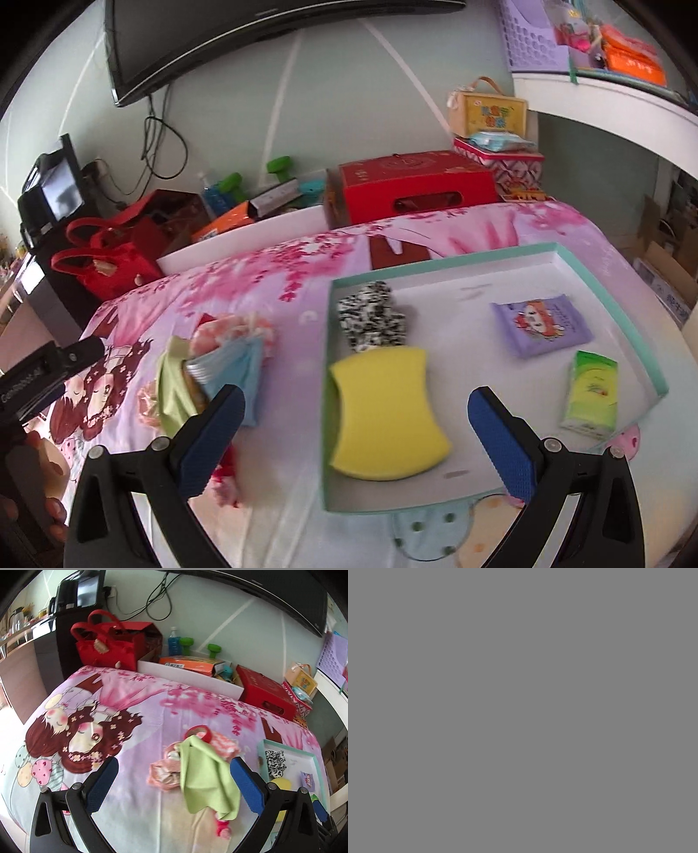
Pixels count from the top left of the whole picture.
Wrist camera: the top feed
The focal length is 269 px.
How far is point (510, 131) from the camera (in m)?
0.515
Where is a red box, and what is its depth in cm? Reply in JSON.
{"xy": [415, 184], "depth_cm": 48.6}
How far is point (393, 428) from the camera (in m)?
0.158
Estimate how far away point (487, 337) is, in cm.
22.6
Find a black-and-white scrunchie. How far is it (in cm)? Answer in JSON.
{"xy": [371, 316], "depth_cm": 21.9}
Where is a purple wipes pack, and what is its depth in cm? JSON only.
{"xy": [541, 326], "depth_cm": 19.1}
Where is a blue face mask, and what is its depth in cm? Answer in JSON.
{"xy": [237, 371], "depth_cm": 20.9}
